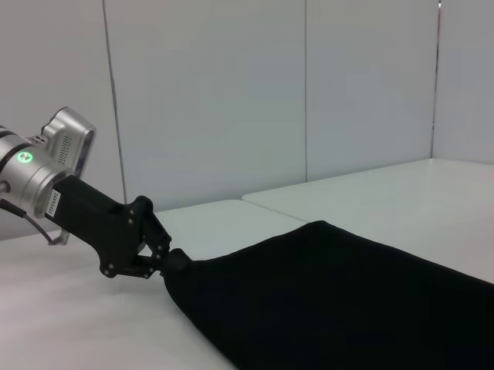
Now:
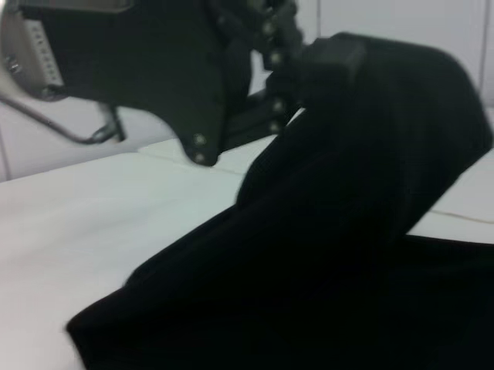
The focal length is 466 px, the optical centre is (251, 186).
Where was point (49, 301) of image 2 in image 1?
[165, 358]
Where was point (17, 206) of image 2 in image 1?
hidden
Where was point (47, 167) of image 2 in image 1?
[165, 207]
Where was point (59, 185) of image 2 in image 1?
[176, 227]
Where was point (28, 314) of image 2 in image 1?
out of view
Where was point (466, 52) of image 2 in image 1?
out of view
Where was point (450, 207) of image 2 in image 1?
out of view
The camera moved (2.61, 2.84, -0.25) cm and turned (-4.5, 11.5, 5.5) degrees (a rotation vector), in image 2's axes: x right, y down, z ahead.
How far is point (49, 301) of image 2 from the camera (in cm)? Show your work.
Match in image 1: (165, 358)
Lens distortion: small
With the camera's turn undone = (165, 358) rotated by (4.5, -11.5, -5.5) degrees = (83, 338)
Shift in y = 338 - 301 = 37 px
Pixels from centre = 338 - 186 = 152 px
Depth = (focal length · move down - pixels from centre · move ahead) / shift = (466 · 2.84 - 152 · (-0.25)) / 37 = (1323.44 - (-38)) / 37 = 1361.44 / 37 = 36.8 cm
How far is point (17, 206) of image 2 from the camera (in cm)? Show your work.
Match in image 1: hidden, so can't triangulate
Estimated depth ≈ 60.7 cm
